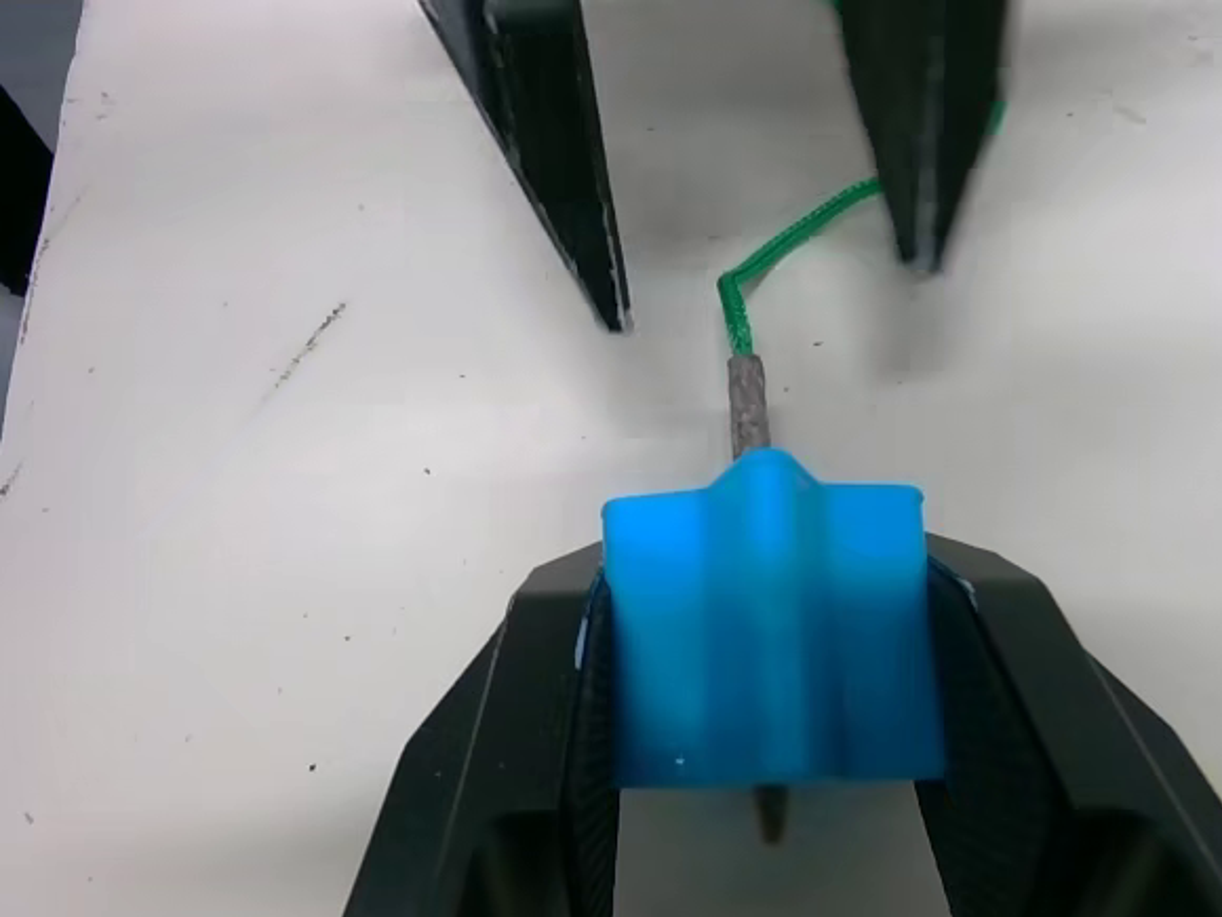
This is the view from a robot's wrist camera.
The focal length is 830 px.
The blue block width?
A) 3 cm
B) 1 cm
A) 3 cm
